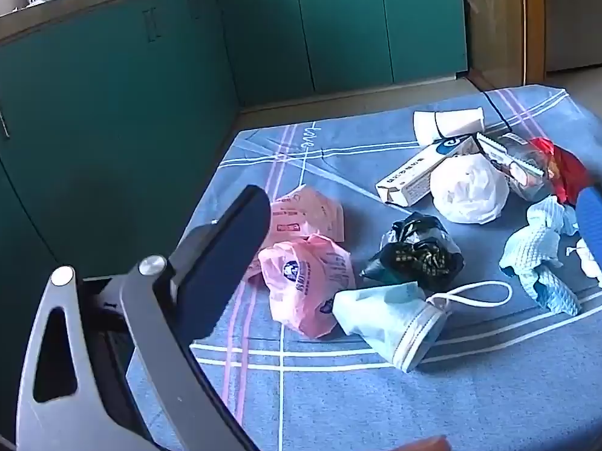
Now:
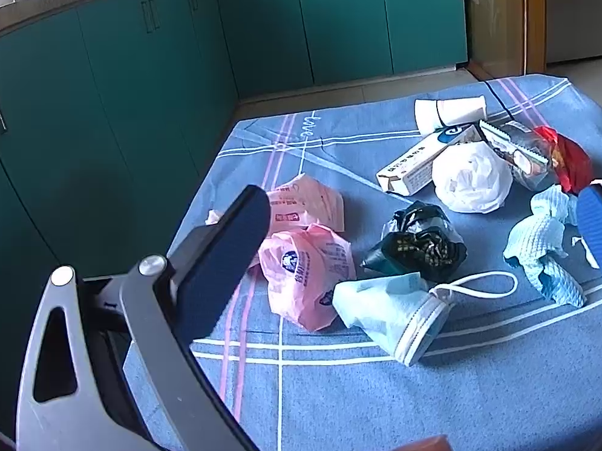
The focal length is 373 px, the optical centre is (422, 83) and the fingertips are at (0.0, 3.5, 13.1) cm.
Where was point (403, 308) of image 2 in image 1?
[401, 316]
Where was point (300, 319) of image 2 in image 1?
[301, 327]
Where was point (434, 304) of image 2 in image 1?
[431, 313]
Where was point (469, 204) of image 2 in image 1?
[466, 214]
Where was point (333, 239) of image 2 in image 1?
[333, 249]
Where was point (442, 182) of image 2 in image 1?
[440, 193]
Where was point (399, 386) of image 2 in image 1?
[397, 391]
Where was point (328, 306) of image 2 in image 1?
[328, 314]
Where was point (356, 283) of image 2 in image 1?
[355, 292]
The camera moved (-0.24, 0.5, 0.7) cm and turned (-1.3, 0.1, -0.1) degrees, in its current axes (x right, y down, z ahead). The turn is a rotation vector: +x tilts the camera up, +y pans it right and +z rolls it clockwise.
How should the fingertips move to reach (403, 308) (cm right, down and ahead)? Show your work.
Same point in image 1: (401, 316)
Lens distortion: too large to triangulate
Depth ≈ 18.8 cm
Right of the camera ≈ -1.1 cm
Down from the camera ≈ 13.1 cm
Offset = (right, down, depth) − fingertips = (-1.1, 13.1, 18.8) − (0.0, 3.5, 13.1) = (-1.1, 9.6, 5.7) cm
Would closing now pinch that exact spot? no
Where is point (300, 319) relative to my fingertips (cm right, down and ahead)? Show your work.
Same point in image 1: (301, 327)
Lens distortion: too large to triangulate
Depth ≈ 20.8 cm
Right of the camera ≈ -8.4 cm
Down from the camera ≈ 16.2 cm
Offset = (right, down, depth) − fingertips = (-8.4, 16.2, 20.8) − (0.0, 3.5, 13.1) = (-8.4, 12.7, 7.7) cm
Would closing now pinch that exact spot? no
